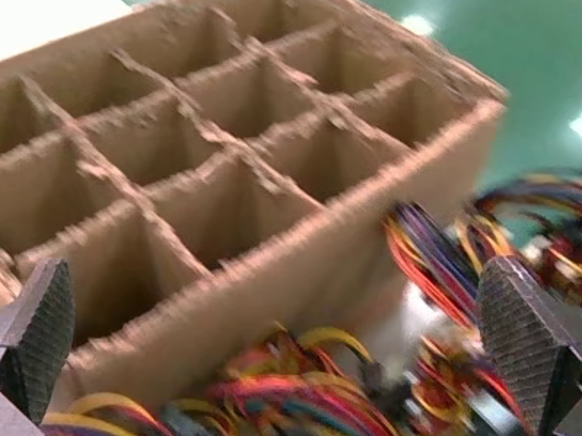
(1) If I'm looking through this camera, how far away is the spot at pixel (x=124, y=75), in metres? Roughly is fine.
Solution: 0.48 metres
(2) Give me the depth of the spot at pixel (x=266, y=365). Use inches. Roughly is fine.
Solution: 15 inches
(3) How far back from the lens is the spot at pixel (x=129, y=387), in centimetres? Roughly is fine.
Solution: 32 centimetres
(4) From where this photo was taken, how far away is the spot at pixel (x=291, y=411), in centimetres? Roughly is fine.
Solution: 32 centimetres
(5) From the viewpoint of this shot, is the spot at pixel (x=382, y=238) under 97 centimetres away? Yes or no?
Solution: Yes
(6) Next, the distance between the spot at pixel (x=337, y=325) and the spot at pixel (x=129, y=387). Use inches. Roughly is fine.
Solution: 7 inches
